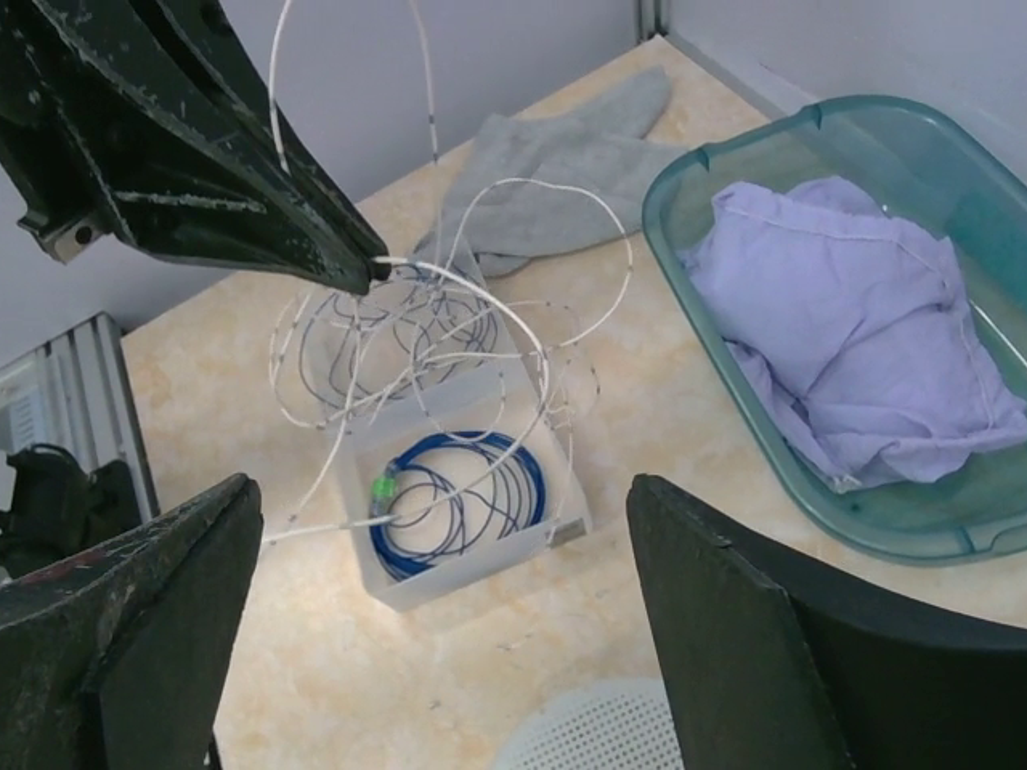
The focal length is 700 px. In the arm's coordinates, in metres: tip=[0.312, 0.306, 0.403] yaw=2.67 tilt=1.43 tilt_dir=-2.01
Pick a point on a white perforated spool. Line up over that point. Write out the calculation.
White perforated spool: pixel (600, 729)
Going straight down, the gripper lands at: (572, 701)
Error right in the image ≈ 0.016 m
Error up in the image ≈ -0.016 m
Image right, in the arm's axes = (cos(yaw), sin(yaw)) = (cos(2.67), sin(2.67)) = (-0.891, 0.454)
Image up, in the arm's axes = (-sin(yaw), cos(yaw)) = (-0.454, -0.891)
Move = error right · image right + error up · image up = 0.016 · (-0.891, 0.454) + (-0.016) · (-0.454, -0.891) = (-0.007, 0.022) m
Goal = tip + move = (0.312, 0.306) + (-0.007, 0.022) = (0.305, 0.328) m
Distance to move = √((-0.007)² + 0.022²) = 0.023 m
Lined up already (within 0.02 m)? 0.023 ≥ 0.02, so no
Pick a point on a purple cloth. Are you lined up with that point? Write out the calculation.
Purple cloth: pixel (828, 284)
Going straight down, the gripper lands at: (572, 701)
Error right in the image ≈ 0.201 m
Error up in the image ≈ 0.255 m
Image right, in the arm's axes = (cos(yaw), sin(yaw)) = (cos(2.67), sin(2.67)) = (-0.891, 0.454)
Image up, in the arm's axes = (-sin(yaw), cos(yaw)) = (-0.454, -0.891)
Move = error right · image right + error up · image up = 0.201 · (-0.891, 0.454) + 0.255 · (-0.454, -0.891) = (-0.295, -0.136) m
Goal = tip + move = (0.312, 0.306) + (-0.295, -0.136) = (0.017, 0.170) m
Distance to move = √((-0.295)² + (-0.136)²) = 0.325 m
Lined up (within 0.02 m)? 0.325 ≥ 0.02, so no
